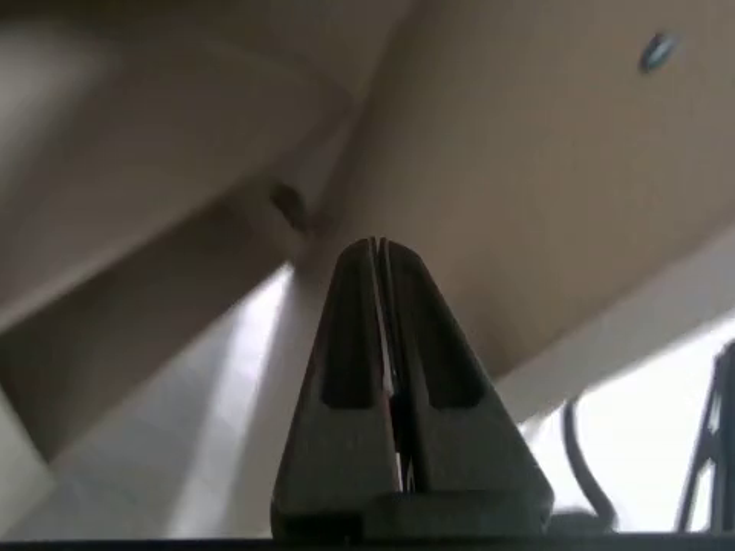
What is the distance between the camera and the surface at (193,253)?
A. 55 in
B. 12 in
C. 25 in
C
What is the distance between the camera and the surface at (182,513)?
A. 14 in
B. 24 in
B
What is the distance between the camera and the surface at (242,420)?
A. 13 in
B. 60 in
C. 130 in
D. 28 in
D
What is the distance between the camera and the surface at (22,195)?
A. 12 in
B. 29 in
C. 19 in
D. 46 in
A
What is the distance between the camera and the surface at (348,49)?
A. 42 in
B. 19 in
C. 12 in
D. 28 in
B
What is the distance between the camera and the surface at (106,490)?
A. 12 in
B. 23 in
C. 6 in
B
